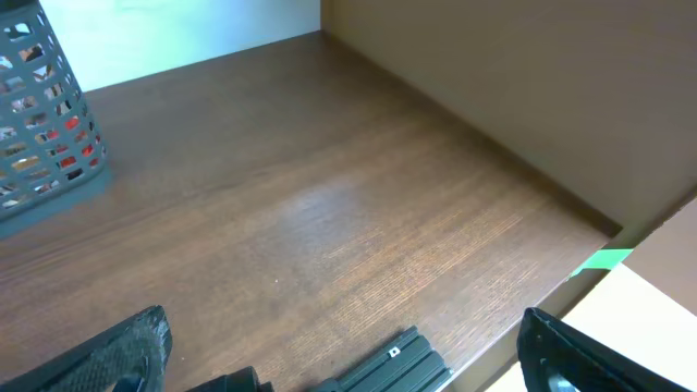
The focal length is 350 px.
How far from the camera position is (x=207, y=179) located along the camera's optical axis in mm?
550

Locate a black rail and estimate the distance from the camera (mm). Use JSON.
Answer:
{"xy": [388, 365], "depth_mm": 353}

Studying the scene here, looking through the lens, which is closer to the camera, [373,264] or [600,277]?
[373,264]

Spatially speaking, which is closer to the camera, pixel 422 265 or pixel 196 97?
pixel 422 265

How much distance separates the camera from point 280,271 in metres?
0.44

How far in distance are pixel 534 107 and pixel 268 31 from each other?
0.63 meters

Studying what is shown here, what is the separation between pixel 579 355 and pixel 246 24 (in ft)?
2.99

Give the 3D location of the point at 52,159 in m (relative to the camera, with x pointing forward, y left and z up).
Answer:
(0.446, 0.373, 0.046)

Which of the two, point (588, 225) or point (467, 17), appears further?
point (467, 17)

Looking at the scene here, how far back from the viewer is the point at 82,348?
69 mm

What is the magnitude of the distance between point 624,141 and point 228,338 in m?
0.55

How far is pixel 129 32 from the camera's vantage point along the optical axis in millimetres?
694

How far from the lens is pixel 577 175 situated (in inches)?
20.90

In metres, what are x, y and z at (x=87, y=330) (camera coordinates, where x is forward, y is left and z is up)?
(0.386, 0.284, -0.149)

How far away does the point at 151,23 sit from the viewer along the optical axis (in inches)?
27.85

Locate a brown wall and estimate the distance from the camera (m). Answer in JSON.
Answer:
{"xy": [512, 88], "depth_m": 0.567}

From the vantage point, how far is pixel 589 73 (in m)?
0.47

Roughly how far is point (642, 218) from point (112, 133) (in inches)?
33.24

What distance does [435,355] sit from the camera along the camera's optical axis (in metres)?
0.36
